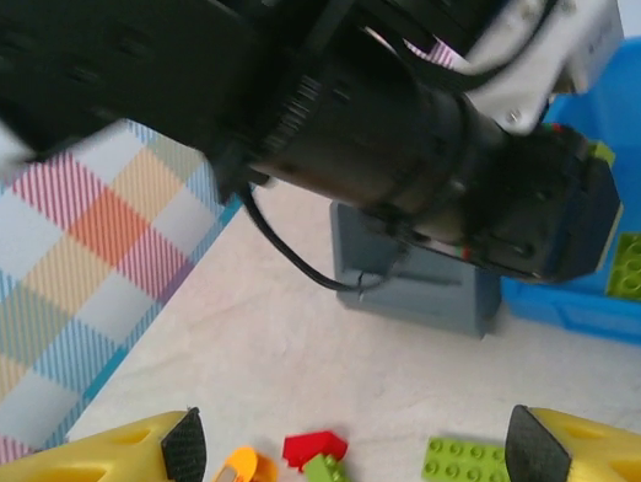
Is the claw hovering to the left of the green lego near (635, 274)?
yes
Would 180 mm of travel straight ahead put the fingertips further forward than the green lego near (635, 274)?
no
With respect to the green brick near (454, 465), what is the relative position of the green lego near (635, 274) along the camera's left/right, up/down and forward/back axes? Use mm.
right 141 mm, then up 136 mm, then forward 18 mm
